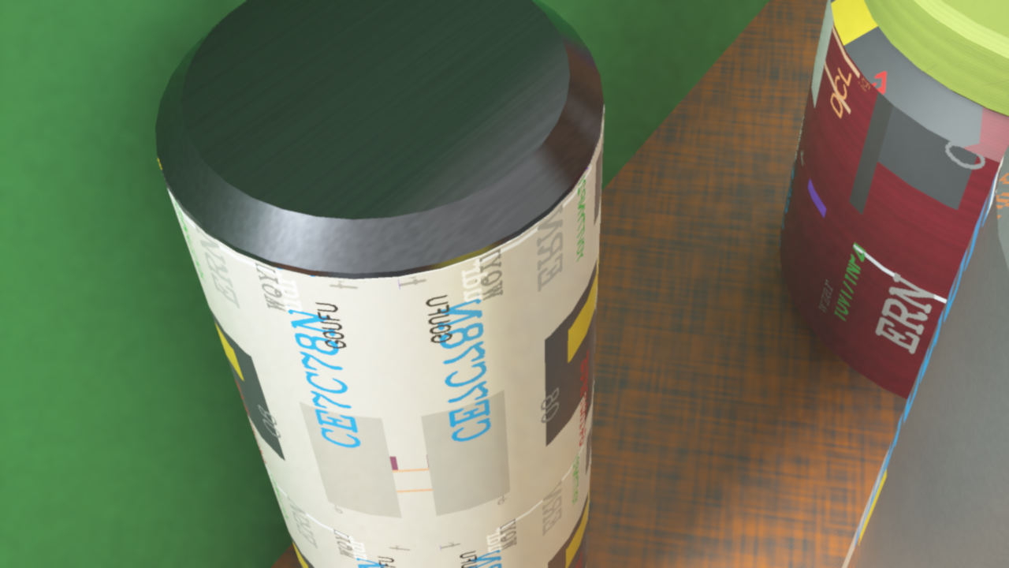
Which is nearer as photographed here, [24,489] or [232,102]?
[232,102]

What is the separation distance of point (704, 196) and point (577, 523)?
0.426 ft

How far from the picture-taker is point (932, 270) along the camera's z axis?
0.771 feet

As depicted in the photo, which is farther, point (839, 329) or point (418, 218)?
point (839, 329)

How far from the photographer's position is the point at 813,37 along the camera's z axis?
0.35 m

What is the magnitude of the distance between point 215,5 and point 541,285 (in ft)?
0.20

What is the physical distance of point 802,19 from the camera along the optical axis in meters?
0.35

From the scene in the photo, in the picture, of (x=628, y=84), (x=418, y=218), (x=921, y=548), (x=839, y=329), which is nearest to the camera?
(x=418, y=218)

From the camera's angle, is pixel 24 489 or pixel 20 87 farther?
pixel 24 489

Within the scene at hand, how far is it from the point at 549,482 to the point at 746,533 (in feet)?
0.29

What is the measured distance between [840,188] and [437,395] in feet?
0.41

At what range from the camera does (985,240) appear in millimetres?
149

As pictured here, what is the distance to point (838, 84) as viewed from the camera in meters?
0.23

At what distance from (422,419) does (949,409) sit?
2.68 inches

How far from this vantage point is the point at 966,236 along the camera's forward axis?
225mm

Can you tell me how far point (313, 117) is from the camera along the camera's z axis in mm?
140

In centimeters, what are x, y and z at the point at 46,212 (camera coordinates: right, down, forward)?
(-5.8, -0.9, 15.6)

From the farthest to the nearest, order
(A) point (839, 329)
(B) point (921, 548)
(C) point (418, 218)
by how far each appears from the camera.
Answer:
1. (A) point (839, 329)
2. (B) point (921, 548)
3. (C) point (418, 218)

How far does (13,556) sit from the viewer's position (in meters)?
0.18

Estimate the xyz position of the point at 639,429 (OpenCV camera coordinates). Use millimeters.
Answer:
(29, 32, 270)

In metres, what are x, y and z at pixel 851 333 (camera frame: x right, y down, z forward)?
(0.074, 0.010, 0.264)

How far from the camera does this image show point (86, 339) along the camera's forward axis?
0.568 feet

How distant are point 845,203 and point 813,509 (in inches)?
2.49
